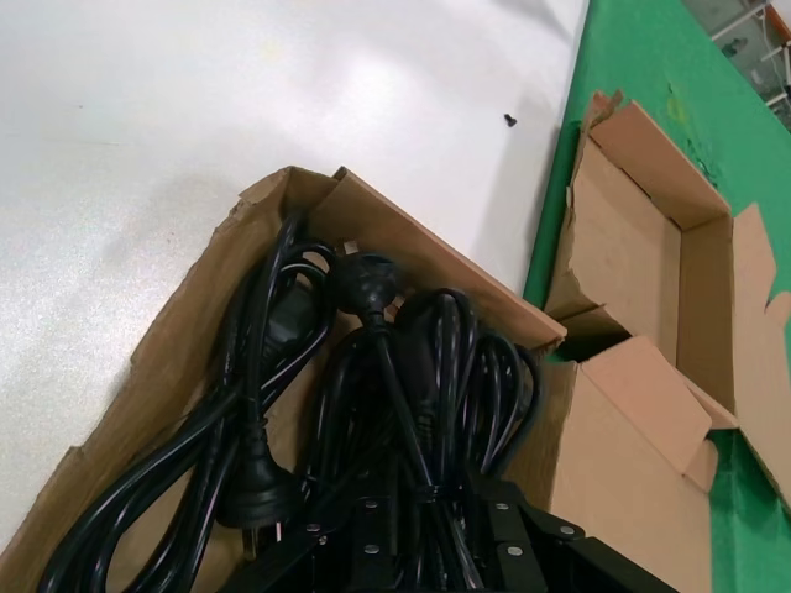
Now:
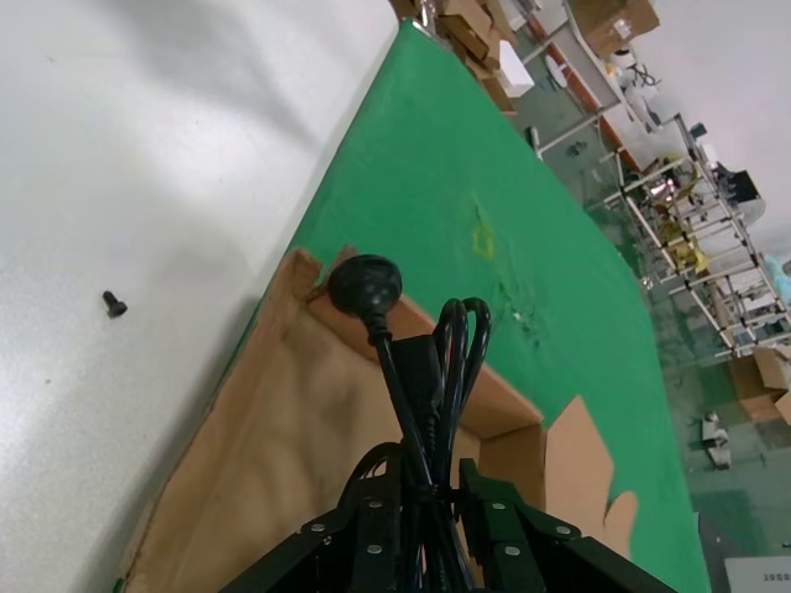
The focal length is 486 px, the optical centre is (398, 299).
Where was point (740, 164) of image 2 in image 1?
out of view
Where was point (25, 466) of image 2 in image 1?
[499, 181]
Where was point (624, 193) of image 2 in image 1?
[789, 93]
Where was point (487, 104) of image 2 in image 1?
[672, 1]
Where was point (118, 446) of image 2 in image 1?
[524, 183]
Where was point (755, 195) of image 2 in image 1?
out of view
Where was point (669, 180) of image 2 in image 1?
out of view
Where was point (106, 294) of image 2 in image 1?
[506, 115]
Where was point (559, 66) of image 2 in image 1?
out of view
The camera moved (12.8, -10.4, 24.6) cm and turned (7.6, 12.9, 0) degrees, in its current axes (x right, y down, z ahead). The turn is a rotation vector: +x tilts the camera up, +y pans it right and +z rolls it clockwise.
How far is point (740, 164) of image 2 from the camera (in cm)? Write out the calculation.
Match in image 1: out of view, so can't triangulate
Estimated depth ≈ 422.3 cm
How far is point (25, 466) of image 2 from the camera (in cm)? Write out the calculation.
Match in image 1: (499, 181)
Lens distortion: small
Corrected for the turn = (499, 181) rotated by (-7.6, -12.9, 0) degrees = (387, 249)
Disparity in x = 387 − 25 = 362 px
Pixels from centre = 387 − 398 = -11 px
Depth = (focal length × move right − pixels from centre × move ahead) ÷ disparity = (486 × 12.8 − (-11) × 24.6) ÷ 362 = (6220.8 − (-270.6)) ÷ 362 = 6491.4 ÷ 362 = 17.9 cm
